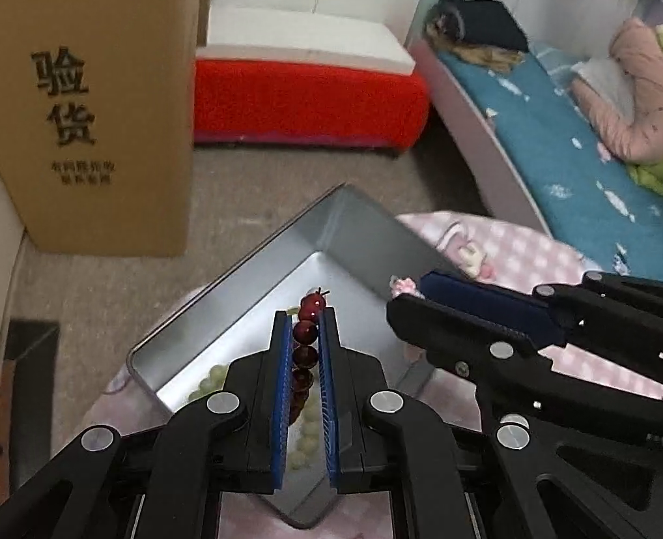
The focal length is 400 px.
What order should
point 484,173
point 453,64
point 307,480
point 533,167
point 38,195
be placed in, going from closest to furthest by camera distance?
point 307,480 < point 38,195 < point 533,167 < point 484,173 < point 453,64

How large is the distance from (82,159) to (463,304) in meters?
0.82

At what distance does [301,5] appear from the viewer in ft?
3.81

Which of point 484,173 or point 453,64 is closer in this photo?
point 484,173

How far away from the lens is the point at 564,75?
128.4 cm

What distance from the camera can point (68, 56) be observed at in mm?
494

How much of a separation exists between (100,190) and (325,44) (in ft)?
2.50

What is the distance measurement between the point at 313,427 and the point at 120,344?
0.84 metres

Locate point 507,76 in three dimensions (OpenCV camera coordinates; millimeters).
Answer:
(628, -652, 1194)

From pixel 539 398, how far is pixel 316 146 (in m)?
1.37

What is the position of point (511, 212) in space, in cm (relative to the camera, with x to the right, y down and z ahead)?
(46.4, -13.6, 95.5)

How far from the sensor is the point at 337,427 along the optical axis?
7.9 cm

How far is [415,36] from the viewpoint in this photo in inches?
50.87

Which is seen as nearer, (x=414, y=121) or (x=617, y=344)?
(x=617, y=344)

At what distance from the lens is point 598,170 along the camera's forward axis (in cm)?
103.7

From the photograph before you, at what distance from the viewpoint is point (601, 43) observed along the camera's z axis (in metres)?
1.43

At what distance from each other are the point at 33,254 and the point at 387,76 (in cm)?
116.7

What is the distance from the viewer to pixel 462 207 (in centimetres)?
137.9

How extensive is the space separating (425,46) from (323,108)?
474 mm

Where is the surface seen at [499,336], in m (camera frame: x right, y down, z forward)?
(0.050, 0.021, 0.111)

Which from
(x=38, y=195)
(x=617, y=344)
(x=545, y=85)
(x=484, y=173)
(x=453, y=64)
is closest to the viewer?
(x=617, y=344)

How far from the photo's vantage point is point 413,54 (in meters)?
1.32
